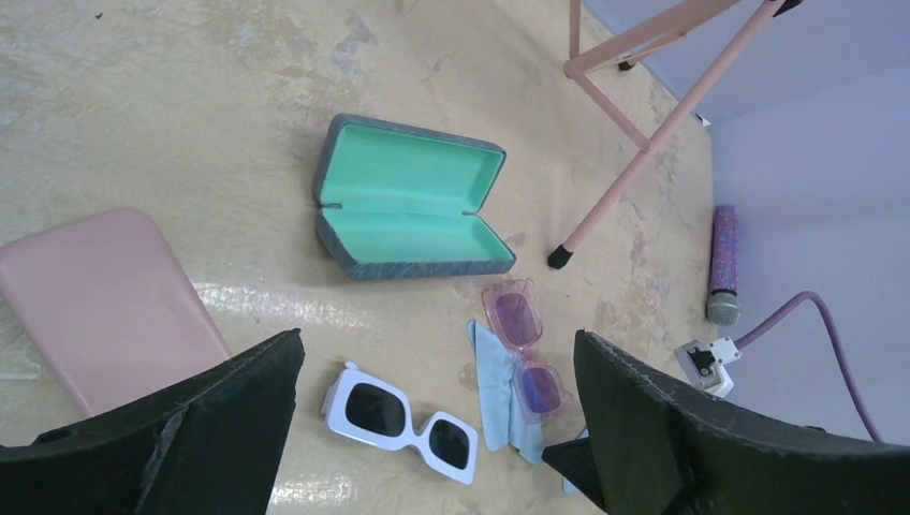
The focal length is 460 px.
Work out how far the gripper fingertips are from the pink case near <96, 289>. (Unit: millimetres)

189mm from the fingertips.

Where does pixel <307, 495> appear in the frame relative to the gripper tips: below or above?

In the frame, pixel <307, 495> is below the gripper tips.

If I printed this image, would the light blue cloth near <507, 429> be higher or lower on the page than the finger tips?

In the image, the light blue cloth near <507, 429> appears lower than the finger tips.

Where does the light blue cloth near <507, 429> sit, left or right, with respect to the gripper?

Pretty sure it's right.

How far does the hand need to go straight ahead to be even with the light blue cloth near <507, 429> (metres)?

0.093m.

